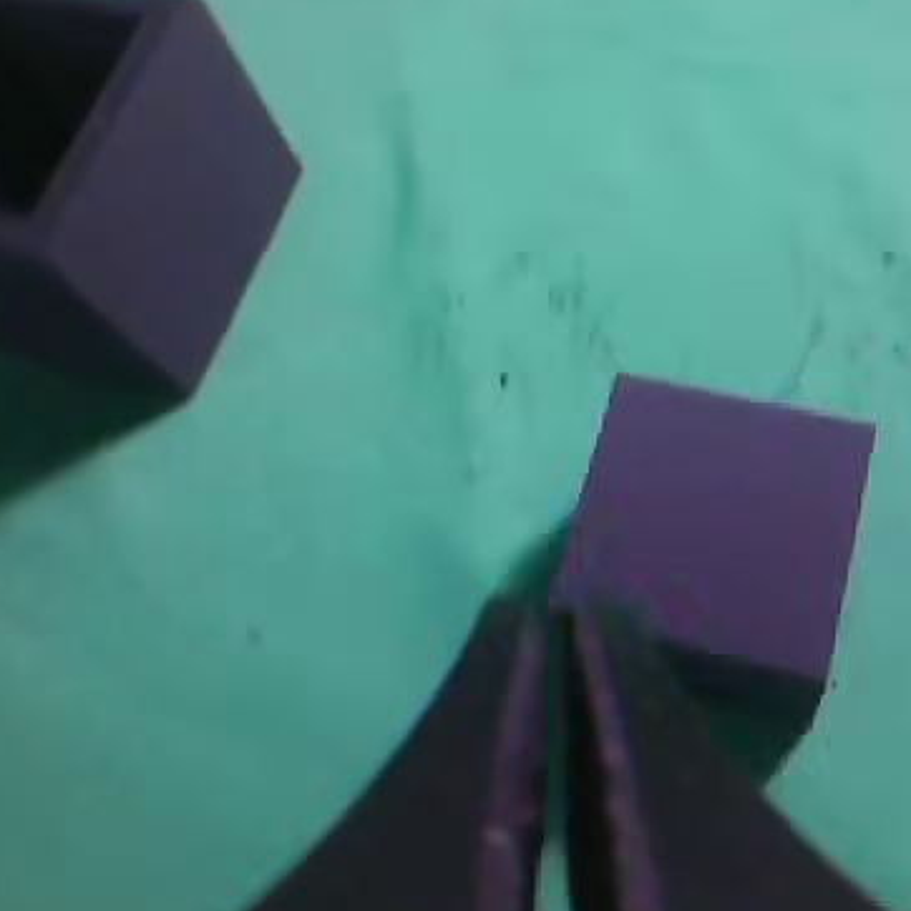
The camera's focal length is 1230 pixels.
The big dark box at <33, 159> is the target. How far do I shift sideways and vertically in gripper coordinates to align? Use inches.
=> The sideways and vertical offset from the gripper's axis to the big dark box at <33, 159> is 5.4 in left and 1.1 in down.
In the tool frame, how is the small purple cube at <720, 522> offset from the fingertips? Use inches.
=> Using the gripper's own axes, the move from the fingertips to the small purple cube at <720, 522> is 1.5 in right, 2.5 in down and 4.1 in forward.
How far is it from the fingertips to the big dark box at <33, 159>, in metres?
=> The fingertips are 0.278 m from the big dark box at <33, 159>.
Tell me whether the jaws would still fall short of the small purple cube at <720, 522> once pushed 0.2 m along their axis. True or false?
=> false
